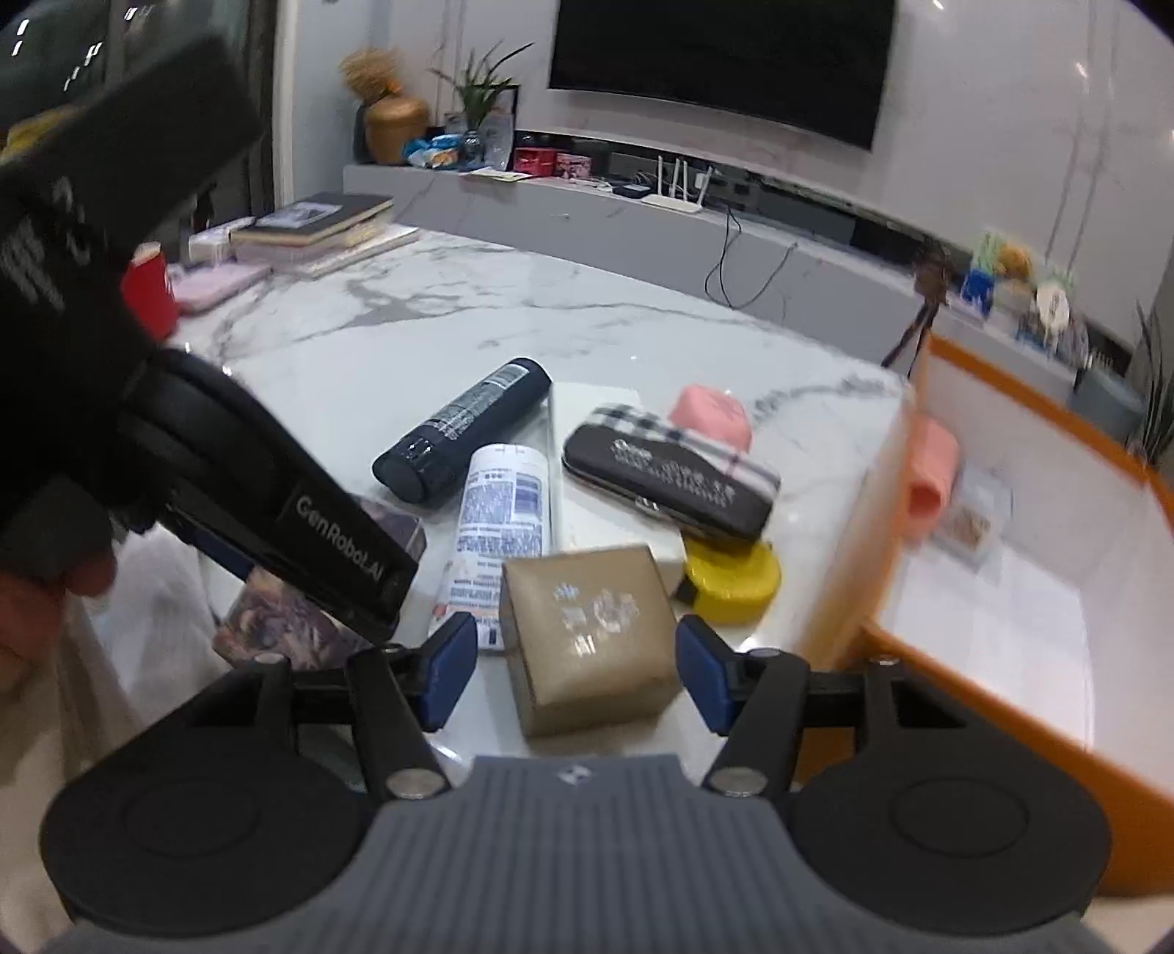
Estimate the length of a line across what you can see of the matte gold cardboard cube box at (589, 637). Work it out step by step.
Real size ≈ 6.5 cm
Endpoints: (578, 553), (602, 724)
Size in pixels = √((602 − 578)² + (724 − 553)²) = 173 px
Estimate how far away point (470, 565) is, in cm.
24.5
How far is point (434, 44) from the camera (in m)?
1.829
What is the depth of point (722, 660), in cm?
10.0
